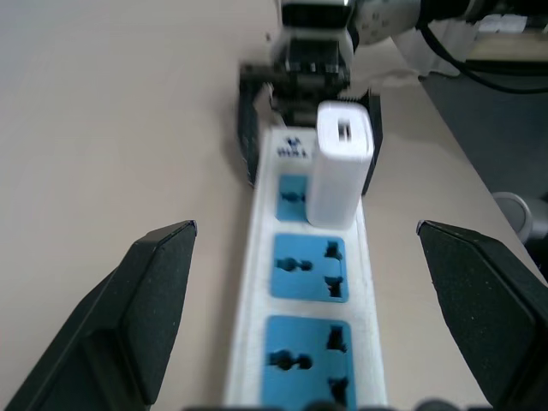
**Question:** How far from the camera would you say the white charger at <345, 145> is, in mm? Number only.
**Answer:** 137

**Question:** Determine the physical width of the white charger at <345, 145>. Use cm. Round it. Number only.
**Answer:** 2

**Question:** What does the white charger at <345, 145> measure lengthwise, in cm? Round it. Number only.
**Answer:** 6

